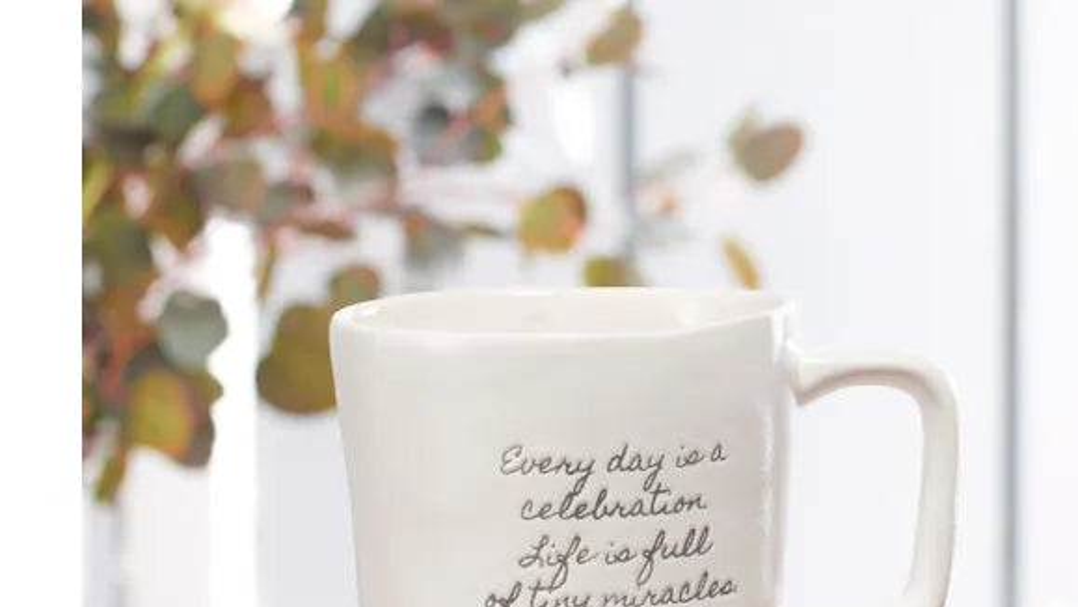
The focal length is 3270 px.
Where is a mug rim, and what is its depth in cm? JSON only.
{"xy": [488, 298], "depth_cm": 70.9}
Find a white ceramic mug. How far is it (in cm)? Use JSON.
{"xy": [594, 540], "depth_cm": 63.2}
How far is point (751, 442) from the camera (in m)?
0.642
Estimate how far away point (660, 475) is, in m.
0.633
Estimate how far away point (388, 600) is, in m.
0.649
